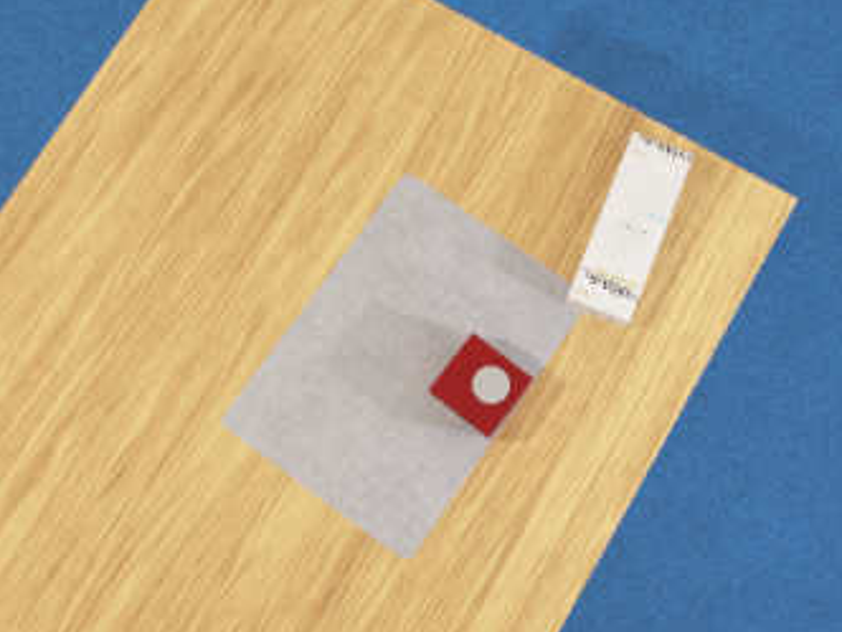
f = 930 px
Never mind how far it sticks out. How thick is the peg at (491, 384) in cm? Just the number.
4.4
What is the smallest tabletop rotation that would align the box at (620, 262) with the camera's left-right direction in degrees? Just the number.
67
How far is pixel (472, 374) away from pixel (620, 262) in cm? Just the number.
22.8
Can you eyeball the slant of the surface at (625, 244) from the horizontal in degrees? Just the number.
0
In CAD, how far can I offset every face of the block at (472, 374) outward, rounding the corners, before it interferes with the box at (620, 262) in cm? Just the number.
10.5
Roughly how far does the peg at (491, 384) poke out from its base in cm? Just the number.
0.7
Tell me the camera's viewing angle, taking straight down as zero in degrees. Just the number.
10
